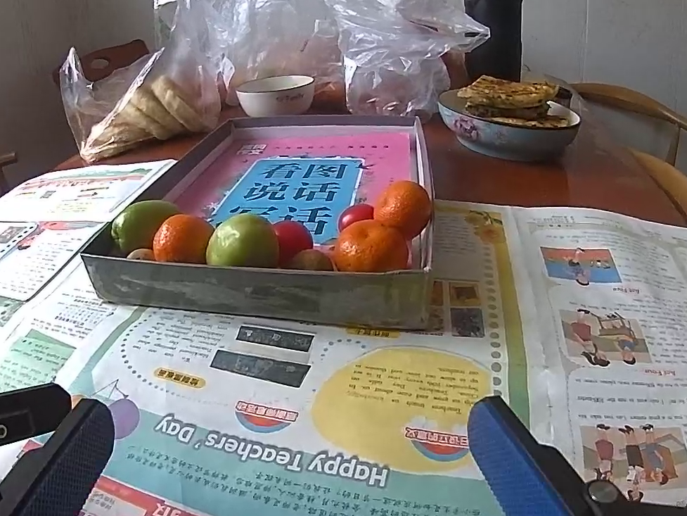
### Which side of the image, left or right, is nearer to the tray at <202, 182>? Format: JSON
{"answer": "left"}

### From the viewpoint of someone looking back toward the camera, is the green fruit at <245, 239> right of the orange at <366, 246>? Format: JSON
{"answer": "yes"}

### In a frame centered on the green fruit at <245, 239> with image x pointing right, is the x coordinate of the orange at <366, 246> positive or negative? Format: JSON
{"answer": "positive"}

